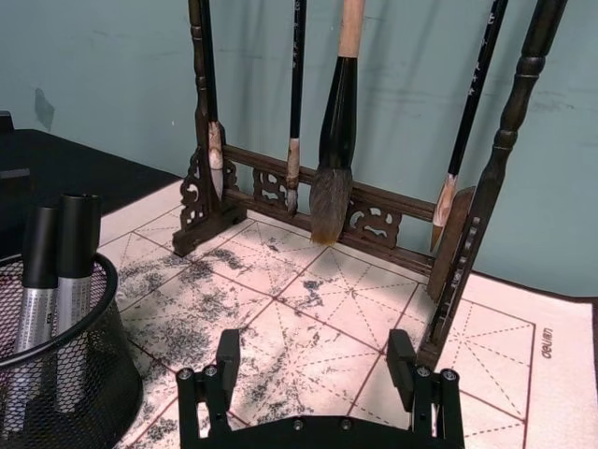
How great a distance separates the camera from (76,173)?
53.7 centimetres

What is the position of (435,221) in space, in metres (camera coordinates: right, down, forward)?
(0.096, -0.002, 0.252)

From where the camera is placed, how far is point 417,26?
1.033 ft

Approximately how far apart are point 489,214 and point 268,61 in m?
0.285

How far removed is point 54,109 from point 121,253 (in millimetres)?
440

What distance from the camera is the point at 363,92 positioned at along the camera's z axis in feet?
1.187

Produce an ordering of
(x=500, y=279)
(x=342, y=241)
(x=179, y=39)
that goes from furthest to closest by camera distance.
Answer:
1. (x=179, y=39)
2. (x=500, y=279)
3. (x=342, y=241)

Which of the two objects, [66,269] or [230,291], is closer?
[66,269]

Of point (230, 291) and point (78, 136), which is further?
point (78, 136)

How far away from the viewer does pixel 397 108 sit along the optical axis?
35.2cm

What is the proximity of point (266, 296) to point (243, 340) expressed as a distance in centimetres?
5.4

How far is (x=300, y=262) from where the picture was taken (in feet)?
1.228

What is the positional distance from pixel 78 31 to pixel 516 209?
2.027 feet

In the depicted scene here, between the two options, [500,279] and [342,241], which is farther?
[500,279]

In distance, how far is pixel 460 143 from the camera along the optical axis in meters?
0.222

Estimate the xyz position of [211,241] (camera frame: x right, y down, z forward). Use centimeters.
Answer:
(-9.3, 1.9, 40.2)

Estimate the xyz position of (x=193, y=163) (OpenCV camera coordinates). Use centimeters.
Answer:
(-9.8, -5.9, 35.3)

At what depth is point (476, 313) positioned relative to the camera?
1.049 ft

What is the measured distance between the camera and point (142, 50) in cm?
48.7

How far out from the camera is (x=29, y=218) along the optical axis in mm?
199

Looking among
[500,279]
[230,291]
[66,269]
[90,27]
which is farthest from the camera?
[90,27]

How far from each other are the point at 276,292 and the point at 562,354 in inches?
9.23

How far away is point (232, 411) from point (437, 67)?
31.8 cm
